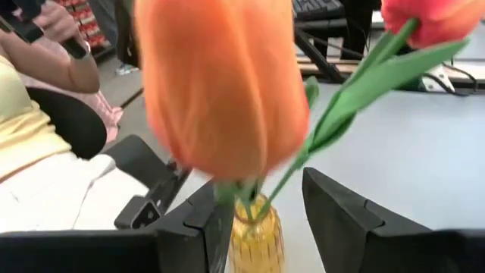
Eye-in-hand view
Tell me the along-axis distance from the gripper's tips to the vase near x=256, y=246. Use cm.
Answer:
Roughly 7.7 cm ahead of the tips.
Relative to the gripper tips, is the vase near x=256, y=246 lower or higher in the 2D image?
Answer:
In the 2D image, the vase near x=256, y=246 appears lower than the gripper tips.
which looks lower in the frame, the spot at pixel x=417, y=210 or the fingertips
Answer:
The spot at pixel x=417, y=210 is lower in the frame.
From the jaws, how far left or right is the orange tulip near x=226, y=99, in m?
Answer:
Just about 0.015 m to the left.
